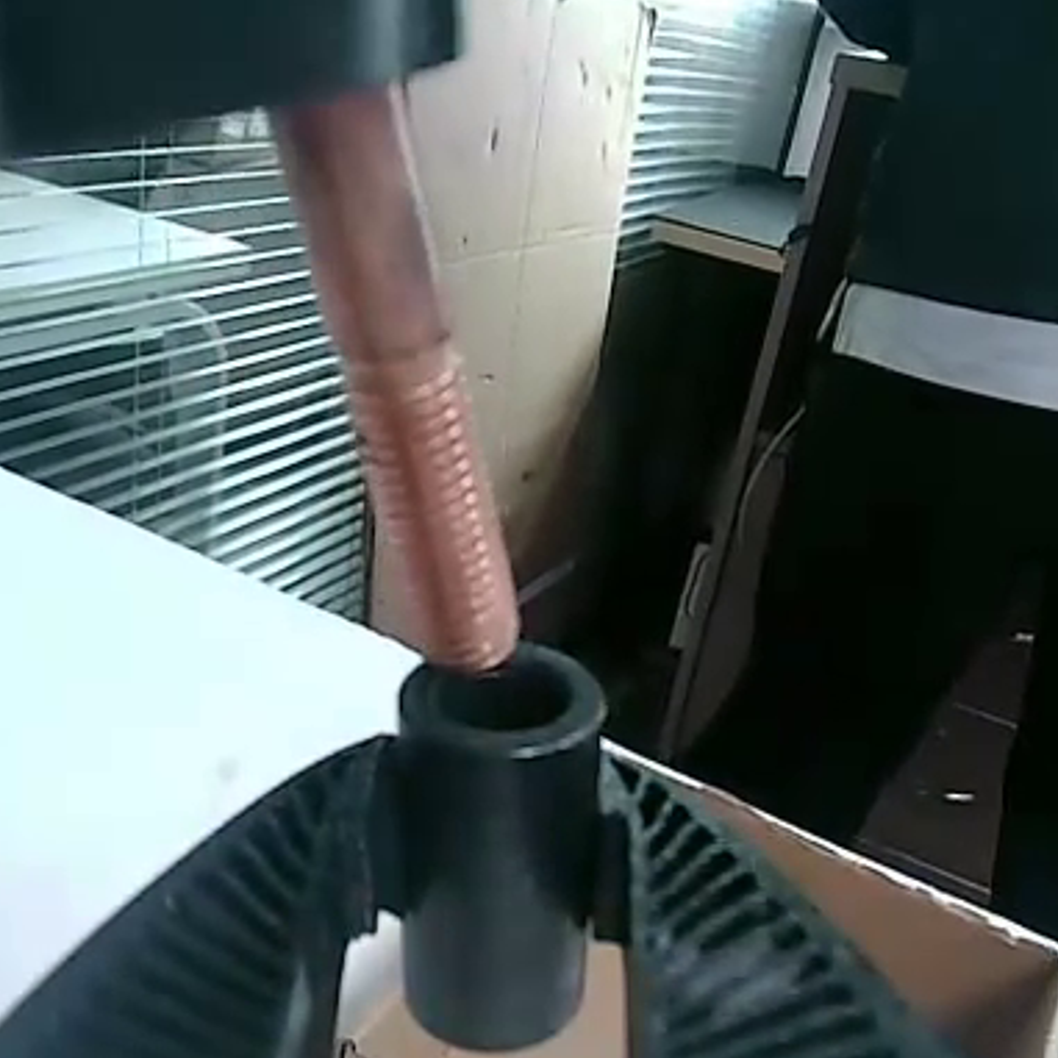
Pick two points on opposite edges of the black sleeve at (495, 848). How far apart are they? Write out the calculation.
True span ≈ 2.0 cm
Opposite edges: (404, 848), (601, 848)
Apparent span = 601 - 404 = 197 px
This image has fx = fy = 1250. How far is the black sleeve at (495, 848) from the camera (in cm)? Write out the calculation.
Distance = focal length × true span / apparent span = 1250 × 2.0 / 197 = 12.7 cm
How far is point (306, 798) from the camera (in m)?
0.12
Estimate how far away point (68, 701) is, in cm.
46.9
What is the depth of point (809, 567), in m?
0.92
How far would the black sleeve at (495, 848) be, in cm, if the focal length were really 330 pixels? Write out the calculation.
Distance = focal length × true span / apparent span = 330 × 2.0 / 197 = 3.4 cm
